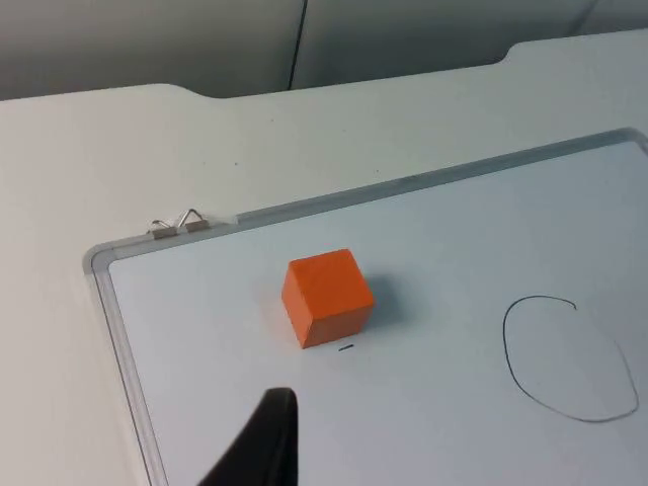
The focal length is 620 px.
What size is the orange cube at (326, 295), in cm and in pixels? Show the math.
Physical size ≈ 6.8 cm
Edges: (314, 256), (340, 338)
Apparent size = √((340 - 314)² + (338 - 256)²) = 86 px
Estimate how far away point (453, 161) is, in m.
0.634
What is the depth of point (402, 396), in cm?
46.8
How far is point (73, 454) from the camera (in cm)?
40.9
